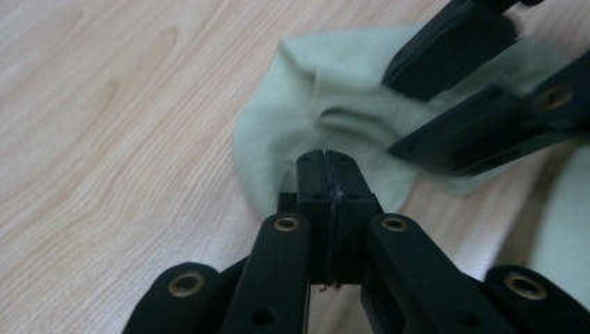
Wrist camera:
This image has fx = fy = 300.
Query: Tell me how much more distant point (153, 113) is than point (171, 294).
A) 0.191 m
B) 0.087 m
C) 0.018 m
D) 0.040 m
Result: B) 0.087 m
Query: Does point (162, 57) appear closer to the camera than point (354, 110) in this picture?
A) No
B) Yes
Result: A) No
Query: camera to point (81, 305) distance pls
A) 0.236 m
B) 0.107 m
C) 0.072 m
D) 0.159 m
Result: B) 0.107 m
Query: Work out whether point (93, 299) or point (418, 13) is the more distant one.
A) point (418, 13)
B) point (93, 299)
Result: A) point (418, 13)
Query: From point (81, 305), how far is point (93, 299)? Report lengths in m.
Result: 0.005 m
